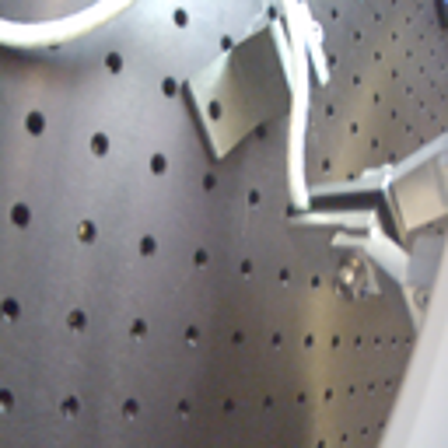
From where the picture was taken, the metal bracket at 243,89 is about six inches away.
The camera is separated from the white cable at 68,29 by four inches.
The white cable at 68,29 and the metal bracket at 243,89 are three inches apart.
